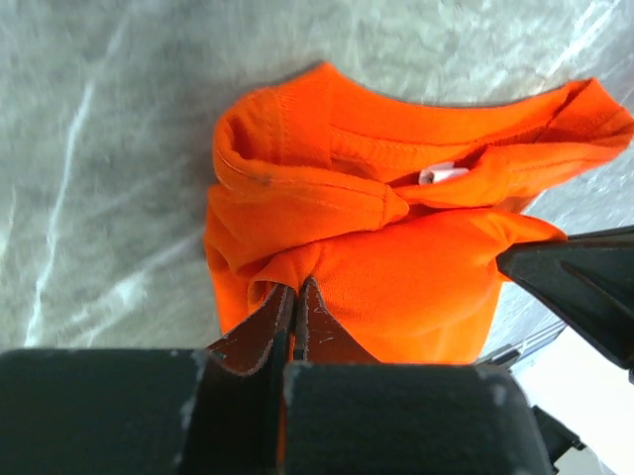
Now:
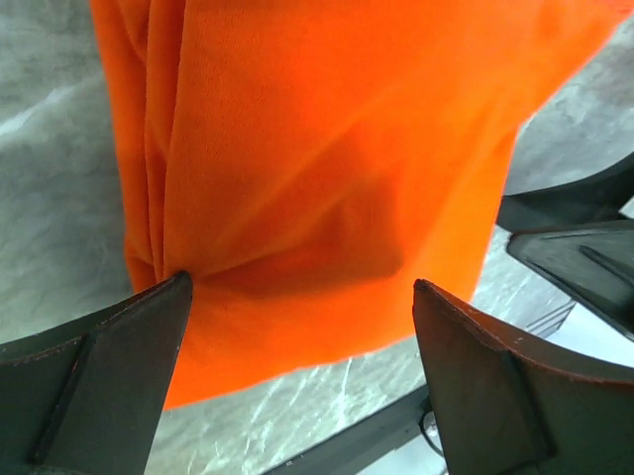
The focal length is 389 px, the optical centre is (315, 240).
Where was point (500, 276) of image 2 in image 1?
[508, 303]
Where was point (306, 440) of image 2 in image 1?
hidden
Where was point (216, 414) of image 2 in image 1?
hidden
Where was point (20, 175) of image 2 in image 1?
[173, 278]
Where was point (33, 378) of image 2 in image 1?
on the gripper
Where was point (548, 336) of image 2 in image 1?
[544, 345]
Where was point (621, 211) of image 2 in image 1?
hidden
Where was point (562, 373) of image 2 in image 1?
on the gripper
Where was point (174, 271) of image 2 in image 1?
moved
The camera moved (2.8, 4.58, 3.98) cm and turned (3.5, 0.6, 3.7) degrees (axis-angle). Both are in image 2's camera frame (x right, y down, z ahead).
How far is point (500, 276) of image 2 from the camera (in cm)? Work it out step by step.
Same point in image 1: (508, 303)
Lens distortion: small
Without the rotation = (508, 303) rotated by (-3.5, -0.6, -3.7) degrees = (509, 315)
Shift in y = 315 − 276 = 39 px
Pixels from centre = 315 − 240 = 75 px
Depth = (focal length × move down − pixels from centre × move ahead) / shift = (389 × 4.58 − 75 × 3.98) / 39 = (1781.62 − 298.5) / 39 = 1483.12 / 39 = 38.0 cm
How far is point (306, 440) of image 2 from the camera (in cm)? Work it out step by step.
Same point in image 1: hidden, so can't triangulate
Estimated depth ≈ 32.5 cm
